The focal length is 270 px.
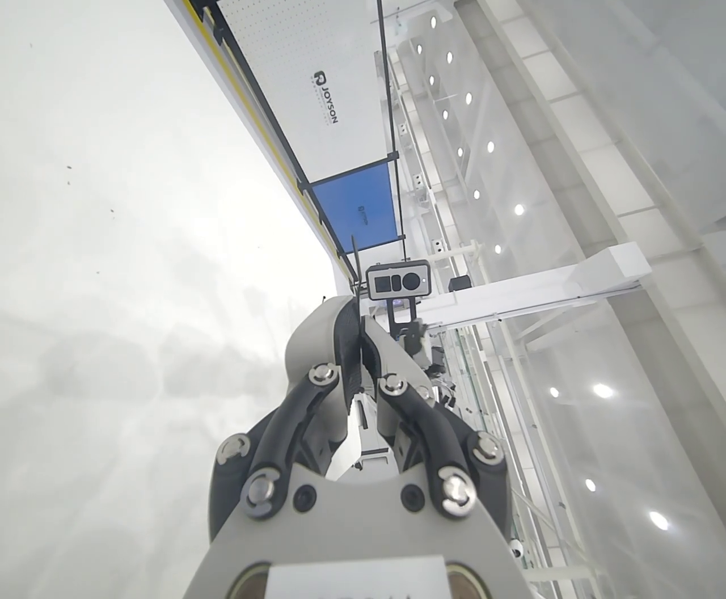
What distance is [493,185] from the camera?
4.810 meters

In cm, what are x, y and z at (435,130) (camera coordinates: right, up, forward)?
(168.1, 415.9, 566.9)

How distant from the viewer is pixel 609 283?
3.148 m

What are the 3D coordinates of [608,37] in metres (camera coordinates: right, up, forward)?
(3.034, 3.417, 2.904)

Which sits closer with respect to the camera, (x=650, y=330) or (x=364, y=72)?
(x=364, y=72)

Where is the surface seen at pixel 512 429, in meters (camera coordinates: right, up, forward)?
(3.088, -2.298, 5.156)

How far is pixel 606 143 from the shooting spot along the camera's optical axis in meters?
3.291

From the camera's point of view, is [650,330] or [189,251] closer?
[189,251]

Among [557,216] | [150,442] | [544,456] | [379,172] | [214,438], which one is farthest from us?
[544,456]

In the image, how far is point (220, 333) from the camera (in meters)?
0.262

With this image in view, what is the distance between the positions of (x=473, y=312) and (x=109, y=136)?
13.870 ft

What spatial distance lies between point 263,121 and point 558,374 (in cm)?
537.4

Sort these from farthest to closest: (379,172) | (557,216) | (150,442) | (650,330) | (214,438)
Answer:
1. (557,216)
2. (650,330)
3. (379,172)
4. (214,438)
5. (150,442)

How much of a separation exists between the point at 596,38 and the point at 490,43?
1.899 m

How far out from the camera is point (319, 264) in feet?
2.195

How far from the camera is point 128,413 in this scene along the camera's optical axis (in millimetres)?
161

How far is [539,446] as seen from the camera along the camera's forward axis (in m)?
4.597

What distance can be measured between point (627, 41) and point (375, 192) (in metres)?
3.551

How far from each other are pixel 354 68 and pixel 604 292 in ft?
12.676

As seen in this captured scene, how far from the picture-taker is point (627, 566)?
326.0 cm

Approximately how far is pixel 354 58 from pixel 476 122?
14.647 ft

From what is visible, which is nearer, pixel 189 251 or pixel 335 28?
pixel 189 251

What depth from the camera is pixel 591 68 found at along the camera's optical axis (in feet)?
10.501
